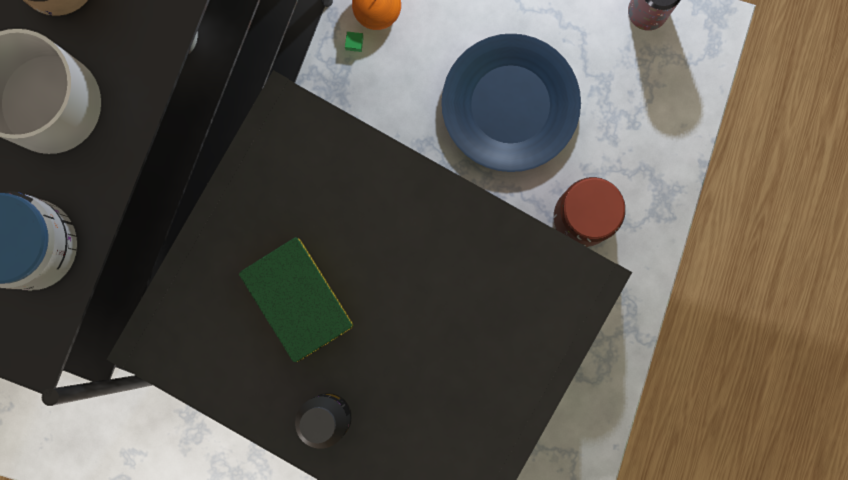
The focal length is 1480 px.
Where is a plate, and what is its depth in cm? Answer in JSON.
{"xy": [511, 102], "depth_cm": 191.7}
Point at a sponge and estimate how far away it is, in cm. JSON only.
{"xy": [296, 299], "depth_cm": 136.2}
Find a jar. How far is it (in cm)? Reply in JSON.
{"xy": [590, 211], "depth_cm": 177.7}
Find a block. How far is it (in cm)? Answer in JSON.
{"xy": [354, 41], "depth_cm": 190.6}
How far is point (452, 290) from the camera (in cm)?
138.8
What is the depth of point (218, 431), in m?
1.900
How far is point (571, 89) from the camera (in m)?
1.903
